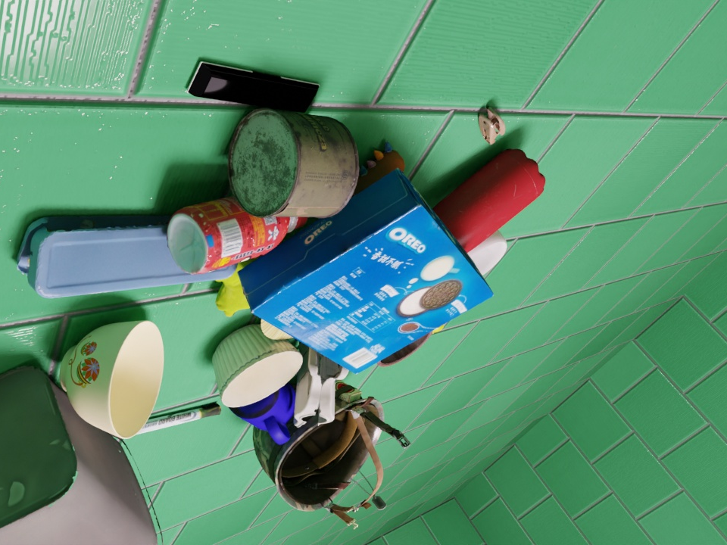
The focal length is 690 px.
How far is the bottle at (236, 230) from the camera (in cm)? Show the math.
Edges: (171, 256), (306, 218)
Actual size ≈ 12.8 cm
Apparent size = √((306 − 171)² + (256 − 218)²) = 140 px
Distance = focal length × actual size ÷ apparent size = 690 × 12.8 ÷ 140 = 63.1 cm
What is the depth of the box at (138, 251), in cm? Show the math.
Edges: (25, 274), (231, 266)
Actual size ≈ 18.7 cm
Apparent size = √((231 − 25)² + (274 − 266)²) = 206 px
Distance = focal length × actual size ÷ apparent size = 690 × 18.7 ÷ 206 = 62.6 cm
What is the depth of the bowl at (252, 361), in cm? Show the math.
Edges: (220, 401), (301, 354)
Actual size ≈ 11.9 cm
Apparent size = √((301 − 220)² + (401 − 354)²) = 94 px
Distance = focal length × actual size ÷ apparent size = 690 × 11.9 ÷ 94 = 87.4 cm
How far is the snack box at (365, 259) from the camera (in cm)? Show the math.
Edges: (260, 318), (433, 210)
Actual size ≈ 22.0 cm
Apparent size = √((433 − 260)² + (318 − 210)²) = 204 px
Distance = focal length × actual size ÷ apparent size = 690 × 22.0 ÷ 204 = 74.4 cm
